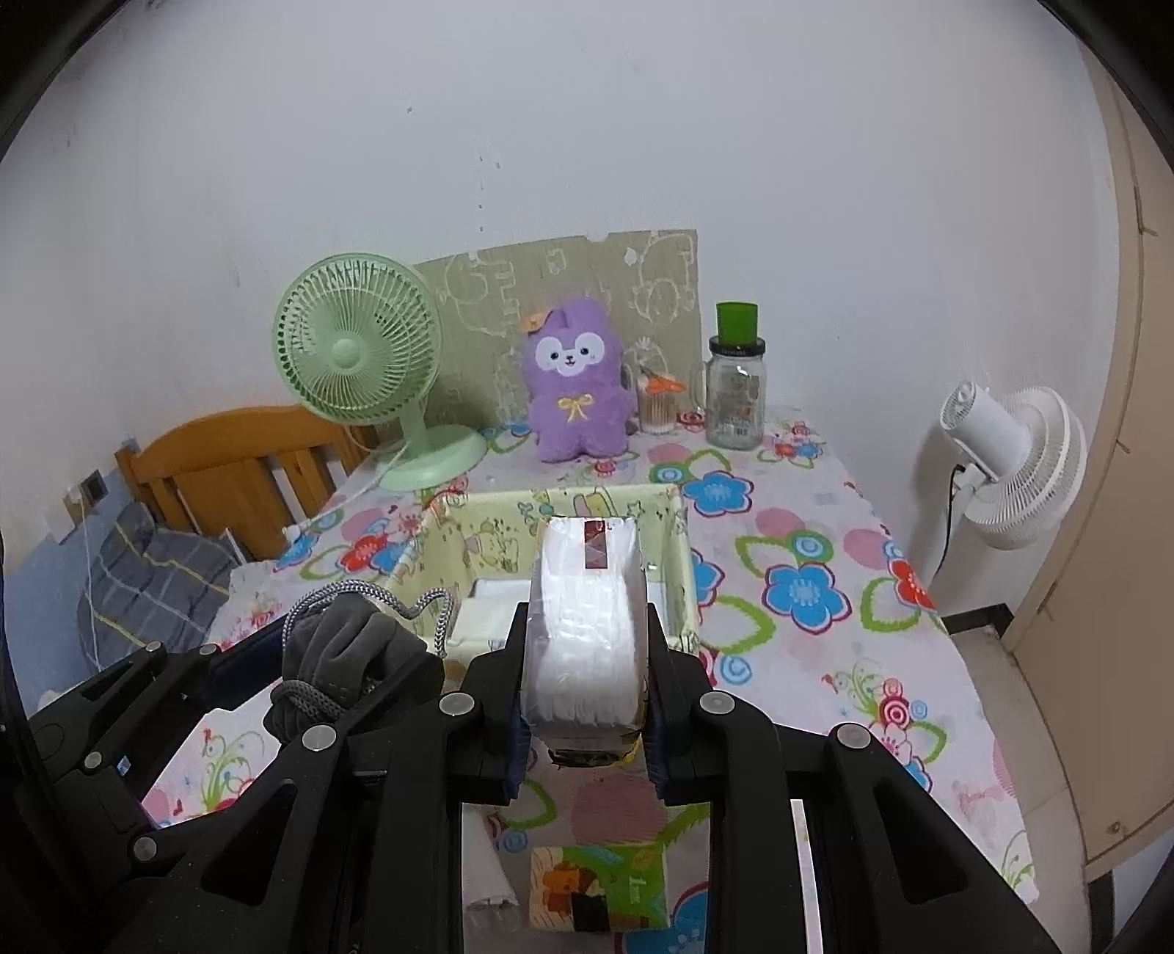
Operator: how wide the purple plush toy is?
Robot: Approx. 12.2 cm
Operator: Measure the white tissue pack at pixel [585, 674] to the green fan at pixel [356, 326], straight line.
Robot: Approx. 47.9 cm
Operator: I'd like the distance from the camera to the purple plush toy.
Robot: Approx. 56.2 cm
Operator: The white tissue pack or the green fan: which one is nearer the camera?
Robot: The white tissue pack
